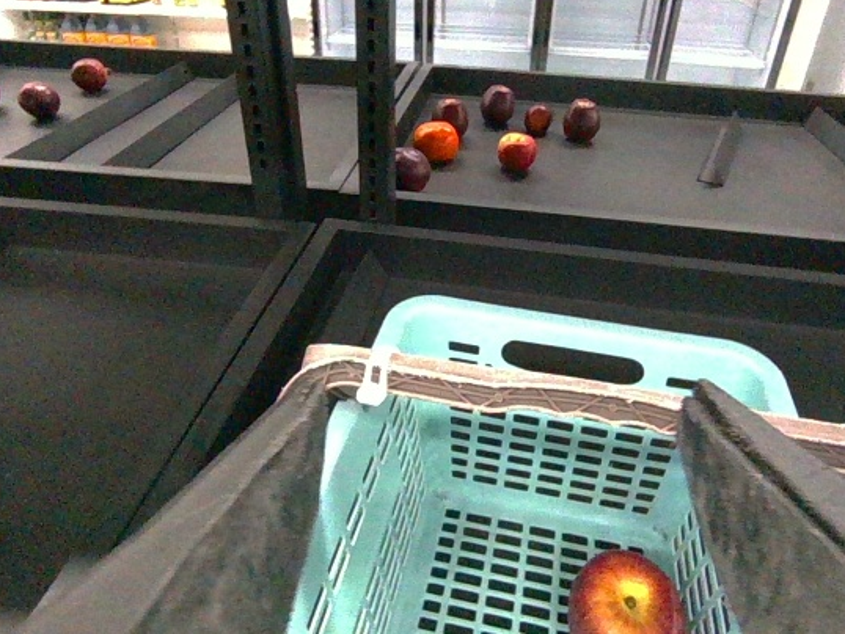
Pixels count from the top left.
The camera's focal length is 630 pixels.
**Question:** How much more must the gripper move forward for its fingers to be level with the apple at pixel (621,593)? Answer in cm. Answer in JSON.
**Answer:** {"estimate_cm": 17.5}

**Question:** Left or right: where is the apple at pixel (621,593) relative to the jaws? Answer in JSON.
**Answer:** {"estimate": "right"}

